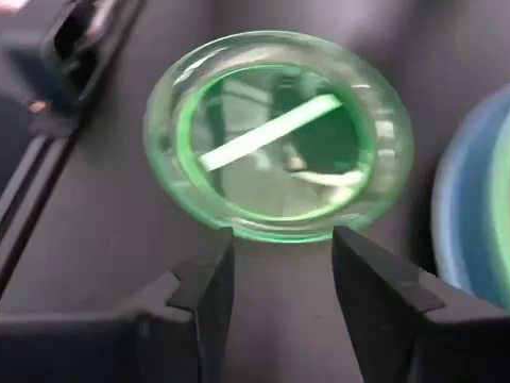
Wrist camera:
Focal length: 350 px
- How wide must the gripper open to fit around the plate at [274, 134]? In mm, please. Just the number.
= 175
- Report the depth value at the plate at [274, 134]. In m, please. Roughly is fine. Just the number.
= 0.23
